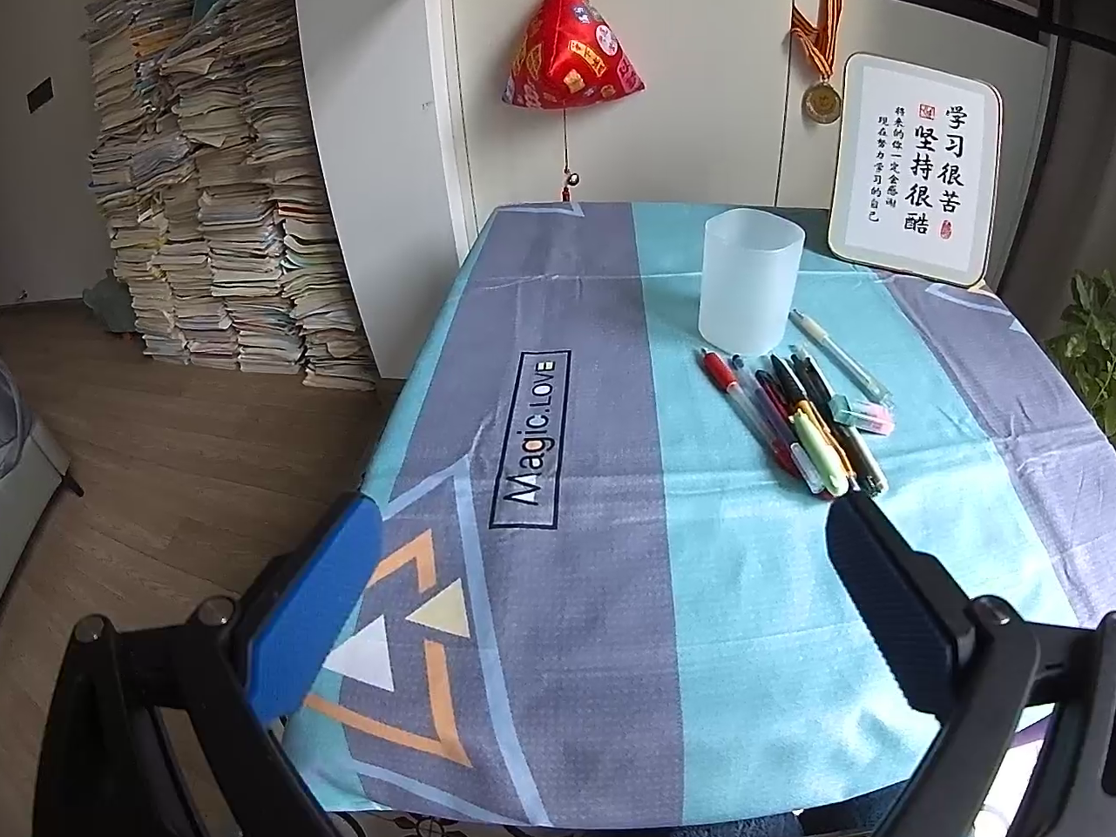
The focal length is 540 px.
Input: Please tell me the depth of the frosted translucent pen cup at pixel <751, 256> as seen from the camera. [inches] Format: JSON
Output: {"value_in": 14}
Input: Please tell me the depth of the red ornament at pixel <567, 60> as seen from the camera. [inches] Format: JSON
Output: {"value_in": 24}
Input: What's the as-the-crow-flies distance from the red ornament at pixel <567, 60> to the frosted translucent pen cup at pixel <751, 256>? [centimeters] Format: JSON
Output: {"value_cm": 42}
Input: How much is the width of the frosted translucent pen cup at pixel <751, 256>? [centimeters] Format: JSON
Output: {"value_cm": 7}
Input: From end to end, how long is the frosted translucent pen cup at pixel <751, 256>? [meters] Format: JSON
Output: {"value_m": 0.12}
